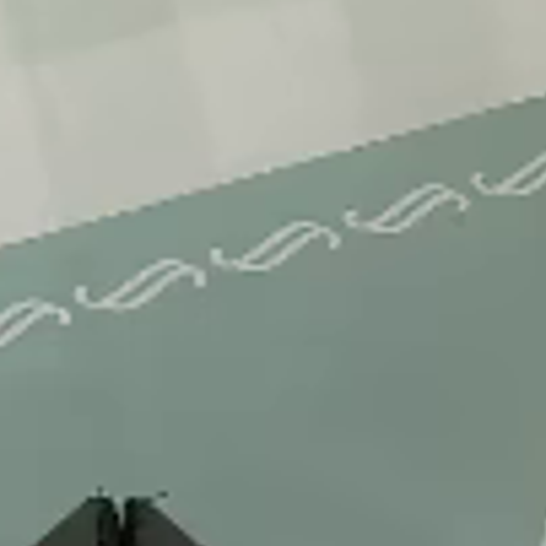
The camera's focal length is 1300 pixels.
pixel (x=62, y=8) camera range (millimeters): 311
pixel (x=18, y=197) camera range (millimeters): 312
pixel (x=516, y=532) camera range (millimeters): 361
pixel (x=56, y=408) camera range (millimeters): 320
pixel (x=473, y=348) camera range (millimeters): 352
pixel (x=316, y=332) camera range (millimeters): 338
